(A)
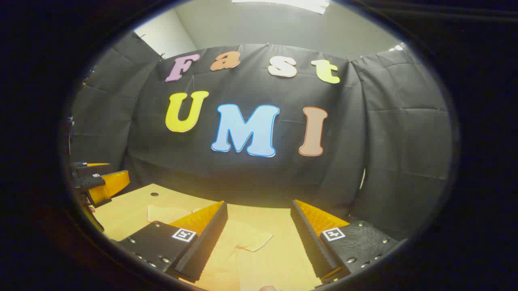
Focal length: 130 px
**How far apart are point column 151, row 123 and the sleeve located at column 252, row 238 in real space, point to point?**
980 millimeters

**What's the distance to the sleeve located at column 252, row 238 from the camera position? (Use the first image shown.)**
404 millimeters

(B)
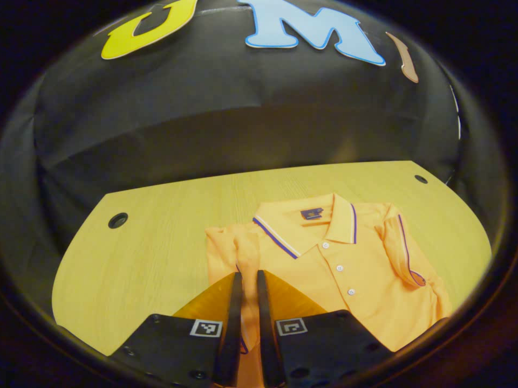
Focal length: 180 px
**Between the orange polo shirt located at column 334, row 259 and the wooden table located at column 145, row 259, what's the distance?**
279 millimeters

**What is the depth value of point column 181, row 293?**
165 millimeters

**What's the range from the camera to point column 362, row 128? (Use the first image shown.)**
622 millimeters

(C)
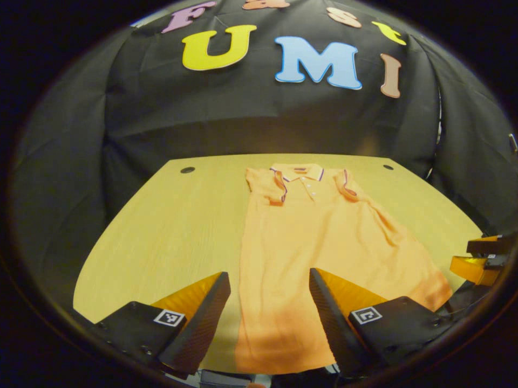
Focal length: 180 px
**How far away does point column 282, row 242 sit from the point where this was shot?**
307 millimeters

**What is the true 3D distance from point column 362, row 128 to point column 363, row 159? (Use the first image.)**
226 millimeters

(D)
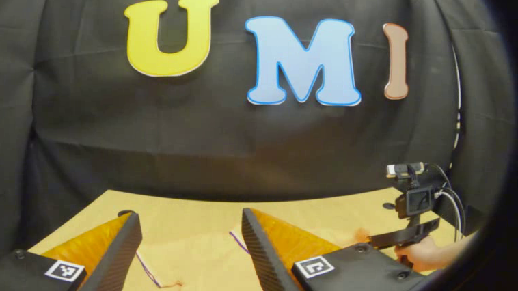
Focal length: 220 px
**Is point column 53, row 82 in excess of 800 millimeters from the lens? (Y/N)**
N

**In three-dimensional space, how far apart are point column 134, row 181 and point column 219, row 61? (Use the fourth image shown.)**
391 millimeters

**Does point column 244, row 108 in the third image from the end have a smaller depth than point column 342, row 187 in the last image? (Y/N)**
Y

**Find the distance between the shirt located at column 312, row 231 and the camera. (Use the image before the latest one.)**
327 millimeters

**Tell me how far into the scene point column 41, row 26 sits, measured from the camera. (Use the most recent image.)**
293 millimeters

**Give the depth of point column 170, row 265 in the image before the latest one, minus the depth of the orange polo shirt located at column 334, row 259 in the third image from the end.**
54 millimeters

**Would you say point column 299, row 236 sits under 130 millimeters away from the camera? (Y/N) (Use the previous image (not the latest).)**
N

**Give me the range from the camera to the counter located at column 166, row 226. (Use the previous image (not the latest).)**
347 millimeters

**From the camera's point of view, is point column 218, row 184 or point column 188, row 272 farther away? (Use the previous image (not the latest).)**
Point column 218, row 184

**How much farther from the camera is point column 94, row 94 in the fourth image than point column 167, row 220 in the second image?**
113 millimeters

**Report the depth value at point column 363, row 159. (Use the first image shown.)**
616 millimeters

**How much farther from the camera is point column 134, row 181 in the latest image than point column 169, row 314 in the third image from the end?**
342 millimeters

